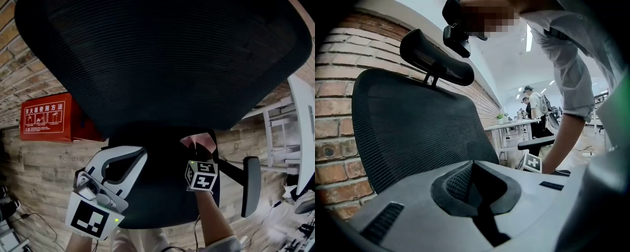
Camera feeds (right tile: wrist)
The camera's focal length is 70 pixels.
<question>Looking at this photo, is the point at 416,69 farther from the camera than the point at 421,68? Yes or no?</question>
<answer>yes</answer>
<question>Tell which is farther away: the point at 440,173 or the point at 524,163.</question>
<answer>the point at 524,163</answer>
<question>I'm trying to tell which is farther from the camera, the point at 460,78 or the point at 420,142.</question>
<answer>the point at 460,78</answer>
<question>Please report the distance between the lens and the point at 430,175. Answer in mm.</question>
<answer>62 mm</answer>
